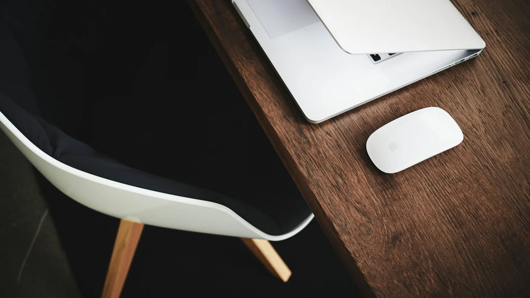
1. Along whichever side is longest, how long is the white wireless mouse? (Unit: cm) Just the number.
11.2
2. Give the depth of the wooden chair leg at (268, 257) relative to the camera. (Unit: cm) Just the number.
103.9
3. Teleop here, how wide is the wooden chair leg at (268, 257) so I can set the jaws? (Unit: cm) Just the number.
3.5
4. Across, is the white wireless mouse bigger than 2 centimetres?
yes
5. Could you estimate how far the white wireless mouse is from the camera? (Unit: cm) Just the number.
64.9
